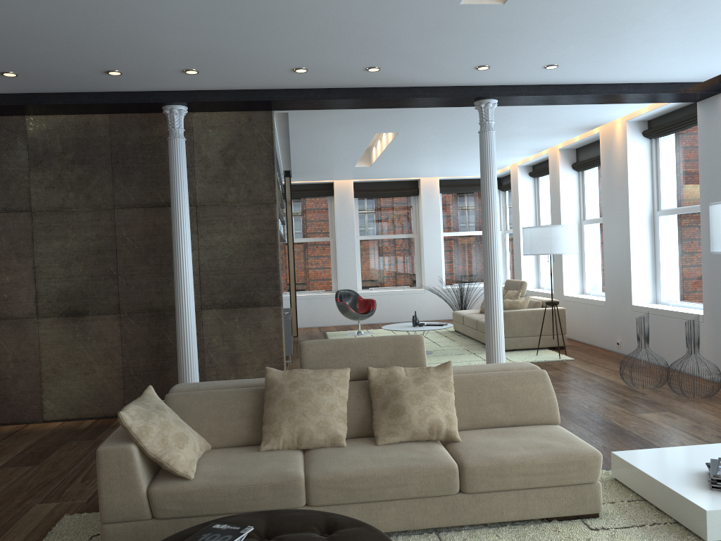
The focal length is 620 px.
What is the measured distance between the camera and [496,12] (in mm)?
4056

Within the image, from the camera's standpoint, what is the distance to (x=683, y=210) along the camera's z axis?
734 centimetres

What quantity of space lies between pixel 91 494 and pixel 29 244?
2.87m

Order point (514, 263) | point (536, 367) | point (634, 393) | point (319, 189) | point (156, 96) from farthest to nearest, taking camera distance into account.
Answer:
point (319, 189) → point (514, 263) → point (634, 393) → point (156, 96) → point (536, 367)

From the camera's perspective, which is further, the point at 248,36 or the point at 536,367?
the point at 248,36

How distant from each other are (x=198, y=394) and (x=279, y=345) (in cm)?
244

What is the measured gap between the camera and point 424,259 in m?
13.2

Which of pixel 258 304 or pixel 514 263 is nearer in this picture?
pixel 258 304

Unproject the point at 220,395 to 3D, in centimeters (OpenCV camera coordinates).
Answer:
(-83, 74, 371)

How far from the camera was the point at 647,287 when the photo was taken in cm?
796

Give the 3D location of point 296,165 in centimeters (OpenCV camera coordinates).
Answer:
(-108, -175, 1046)

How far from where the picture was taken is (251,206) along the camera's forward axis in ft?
20.0

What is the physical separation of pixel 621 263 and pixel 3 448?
720cm

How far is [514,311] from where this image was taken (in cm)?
873

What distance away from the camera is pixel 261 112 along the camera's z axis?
6.07 metres

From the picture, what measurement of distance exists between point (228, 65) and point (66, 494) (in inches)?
130

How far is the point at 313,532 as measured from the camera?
254 centimetres

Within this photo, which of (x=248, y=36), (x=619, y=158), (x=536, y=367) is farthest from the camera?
(x=619, y=158)

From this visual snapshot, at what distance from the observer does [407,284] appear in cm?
1347

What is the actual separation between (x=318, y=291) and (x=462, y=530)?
10163 millimetres

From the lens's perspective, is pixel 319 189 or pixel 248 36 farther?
pixel 319 189

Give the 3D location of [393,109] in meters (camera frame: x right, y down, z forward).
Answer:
(0.35, -1.72, 6.67)

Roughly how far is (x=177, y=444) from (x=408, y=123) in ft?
17.1
